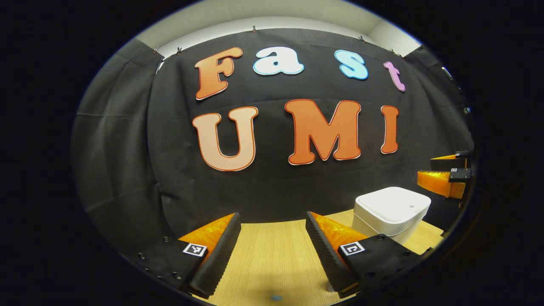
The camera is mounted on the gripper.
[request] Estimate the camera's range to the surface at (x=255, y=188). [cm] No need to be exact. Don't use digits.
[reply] fifty-five centimetres
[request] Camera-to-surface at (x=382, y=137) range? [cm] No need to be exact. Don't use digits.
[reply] fifty-one centimetres
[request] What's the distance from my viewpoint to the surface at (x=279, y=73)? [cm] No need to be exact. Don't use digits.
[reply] forty-seven centimetres
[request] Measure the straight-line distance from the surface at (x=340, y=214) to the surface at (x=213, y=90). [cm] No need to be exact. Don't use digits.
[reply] ninety centimetres
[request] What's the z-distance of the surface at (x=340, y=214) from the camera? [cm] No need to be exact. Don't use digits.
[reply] fifty-eight centimetres
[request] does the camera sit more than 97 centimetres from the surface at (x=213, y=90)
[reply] no
